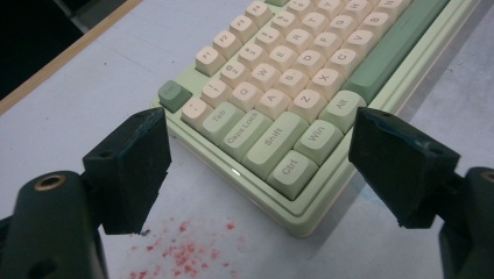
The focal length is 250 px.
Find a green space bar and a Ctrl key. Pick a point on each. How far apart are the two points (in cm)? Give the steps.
Green space bar: at (367, 79), depth ≈ 14.2 cm
Ctrl key: at (290, 177), depth ≈ 12.5 cm
Gap in the image plane ≈ 7.0 cm
Depth gap = 14.2 − 12.5 = 1.7 cm
Straight-line distance = √(gap in the image plane² + depth gap²) = √(7.0² + 1.7²) = 7.2 cm
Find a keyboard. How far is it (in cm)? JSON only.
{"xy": [308, 59], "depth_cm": 16.2}
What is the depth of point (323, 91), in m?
0.148
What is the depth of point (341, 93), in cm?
14.3
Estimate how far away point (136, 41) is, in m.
0.311
